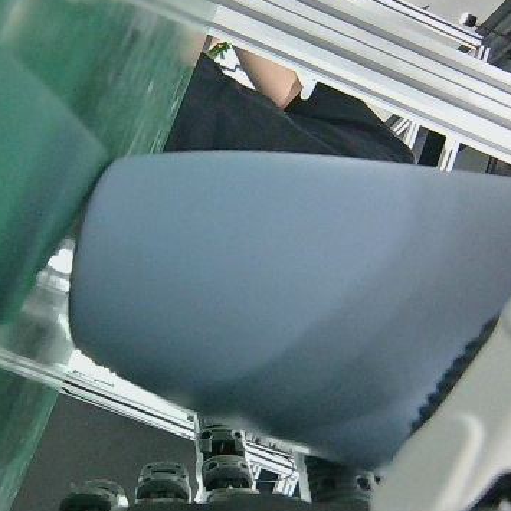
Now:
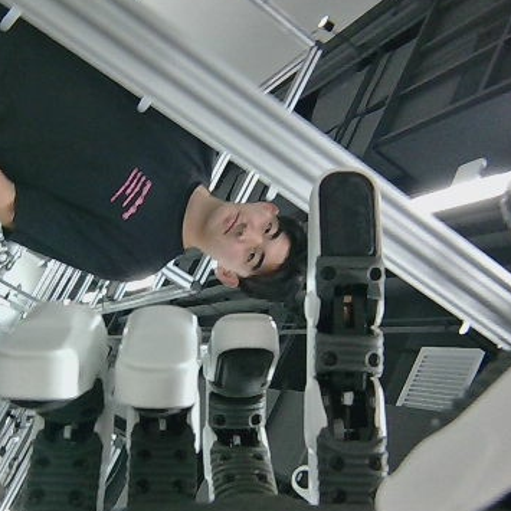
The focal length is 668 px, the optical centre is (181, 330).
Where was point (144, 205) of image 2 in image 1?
hidden
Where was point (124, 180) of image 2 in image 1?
hidden
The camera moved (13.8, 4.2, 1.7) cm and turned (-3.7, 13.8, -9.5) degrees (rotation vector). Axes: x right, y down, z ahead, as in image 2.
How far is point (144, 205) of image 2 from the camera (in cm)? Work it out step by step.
Match in image 1: hidden, so can't triangulate
Estimated depth: about 115.0 cm
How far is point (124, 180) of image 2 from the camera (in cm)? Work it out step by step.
Match in image 1: hidden, so can't triangulate
Estimated depth: about 112.7 cm
